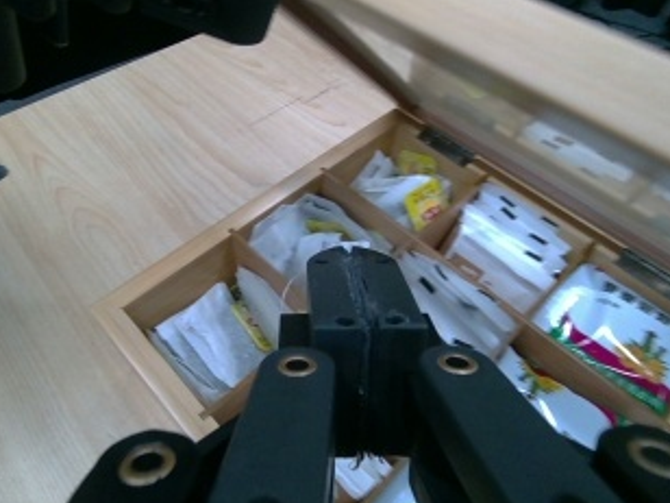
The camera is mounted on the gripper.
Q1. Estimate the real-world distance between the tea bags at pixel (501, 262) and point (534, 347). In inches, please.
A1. 1.9 in

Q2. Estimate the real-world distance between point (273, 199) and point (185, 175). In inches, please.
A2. 5.5 in

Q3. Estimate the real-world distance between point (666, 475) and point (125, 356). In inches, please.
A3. 8.0 in

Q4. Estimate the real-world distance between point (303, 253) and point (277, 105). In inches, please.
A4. 8.5 in

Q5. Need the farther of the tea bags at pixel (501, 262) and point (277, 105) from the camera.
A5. Point (277, 105)

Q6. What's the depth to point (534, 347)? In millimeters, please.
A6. 232 mm

